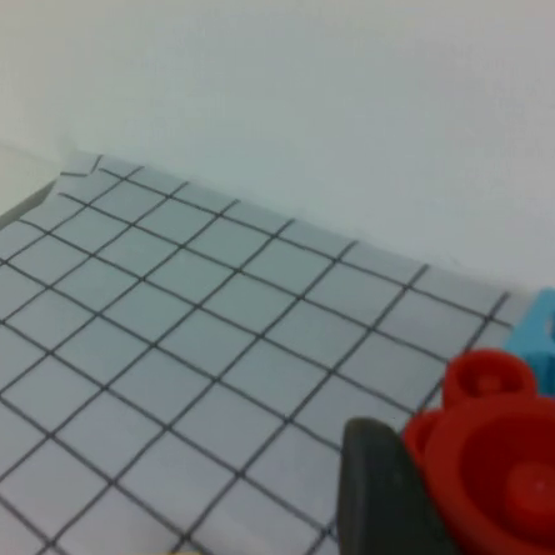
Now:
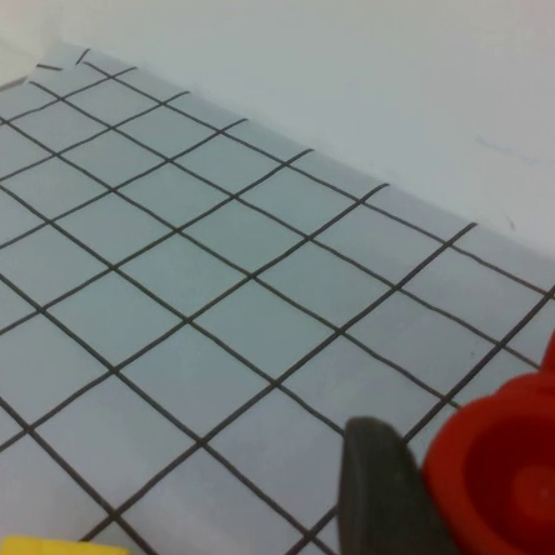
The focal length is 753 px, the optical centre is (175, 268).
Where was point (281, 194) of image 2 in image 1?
[275, 263]
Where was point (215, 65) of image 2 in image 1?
[207, 163]
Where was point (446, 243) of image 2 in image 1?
[406, 285]
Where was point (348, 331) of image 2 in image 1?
[338, 371]
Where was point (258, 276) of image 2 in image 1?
[265, 335]
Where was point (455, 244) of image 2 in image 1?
[414, 286]
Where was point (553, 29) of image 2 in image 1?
[453, 125]
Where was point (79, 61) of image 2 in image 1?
[95, 168]
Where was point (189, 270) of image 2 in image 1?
[211, 338]
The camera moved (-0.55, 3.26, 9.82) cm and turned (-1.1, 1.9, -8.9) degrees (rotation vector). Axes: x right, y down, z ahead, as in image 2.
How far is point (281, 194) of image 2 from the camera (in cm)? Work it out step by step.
In image 1: (275, 263)
Lens distortion: small
With the camera's turn undone = (275, 263) rotated by (1.1, -1.9, 8.9) degrees = (250, 262)
Disparity in y = 262 - 194 = 68 px
Pixels from centre = 262 - 268 = -6 px
Depth = (focal length · move down - pixels from centre · move ahead) / disparity = (753 · 3.26 - (-6) · 9.82) / 68 = (2454.78 - (-58.92)) / 68 = 2513.7 / 68 = 37.0 cm
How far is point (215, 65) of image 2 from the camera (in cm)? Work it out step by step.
In image 1: (207, 163)
Lens distortion: small
With the camera's turn undone = (207, 163) rotated by (1.1, -1.9, 8.9) degrees = (199, 153)
Disparity in y = 153 - 65 = 88 px
Pixels from centre = 153 - 268 = -115 px
Depth = (focal length · move down - pixels from centre · move ahead) / disparity = (753 · 3.26 - (-115) · 9.82) / 88 = (2454.78 - (-1129.3)) / 88 = 3584.08 / 88 = 40.7 cm
